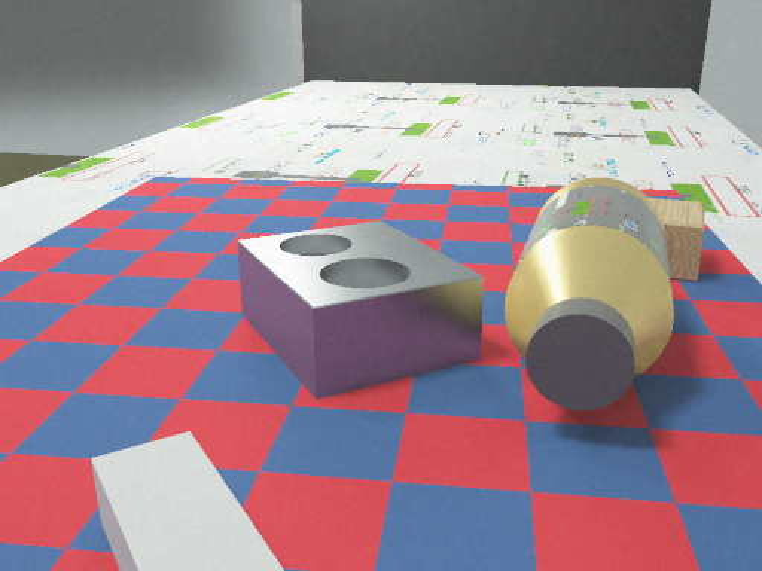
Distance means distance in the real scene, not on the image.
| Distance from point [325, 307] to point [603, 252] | 3.5 inches |
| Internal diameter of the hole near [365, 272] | 1.3 inches |
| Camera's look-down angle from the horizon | 21° |
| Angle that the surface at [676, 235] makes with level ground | 90° |
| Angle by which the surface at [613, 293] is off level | 39° |
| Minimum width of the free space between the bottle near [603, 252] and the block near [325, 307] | 0.4 inches |
